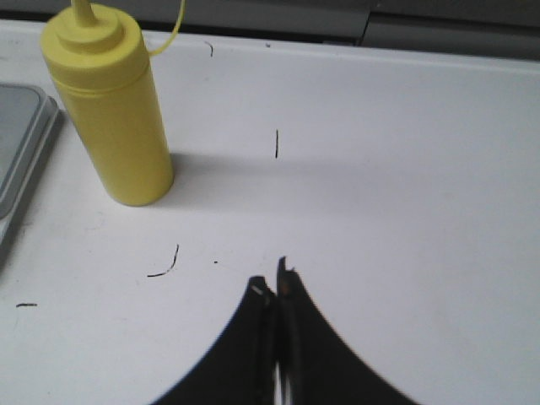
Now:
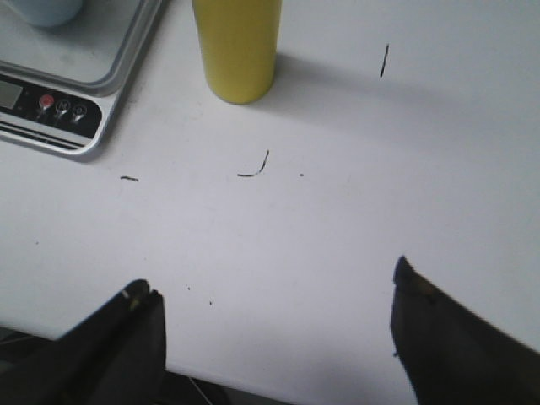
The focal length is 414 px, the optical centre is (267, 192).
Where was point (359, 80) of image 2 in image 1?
[257, 164]
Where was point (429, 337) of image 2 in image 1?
on the gripper
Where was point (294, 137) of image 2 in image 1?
[203, 226]
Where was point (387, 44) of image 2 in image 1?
[276, 129]
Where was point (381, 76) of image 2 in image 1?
[276, 157]
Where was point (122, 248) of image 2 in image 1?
[22, 386]
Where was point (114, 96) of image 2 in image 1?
[4, 222]
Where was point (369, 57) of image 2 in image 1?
[262, 143]
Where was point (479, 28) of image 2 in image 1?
[353, 103]
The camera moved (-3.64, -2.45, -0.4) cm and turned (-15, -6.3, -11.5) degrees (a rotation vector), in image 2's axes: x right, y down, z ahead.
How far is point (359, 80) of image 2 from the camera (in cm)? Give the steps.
In image 1: (257, 164)
Lens distortion: small
Without the rotation = (257, 164) rotated by (15, 6.3, 11.5) degrees = (321, 54)
Parallax in x = 321 - 359 = -38 px
Pixels from centre = 321 - 267 = 54 px
Depth = (focal length * move right - pixels from centre * move ahead) / parallax = (414 * (-3.64) - 54 * (-0.4)) / (-38) = (-1506.96 - (-21.6)) / (-38) = -1485.36 / (-38) = 39.1 cm
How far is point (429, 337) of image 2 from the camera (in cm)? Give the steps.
In image 1: it moves with the camera, so can't triangulate
Depth by eye ≈ 9.1 cm
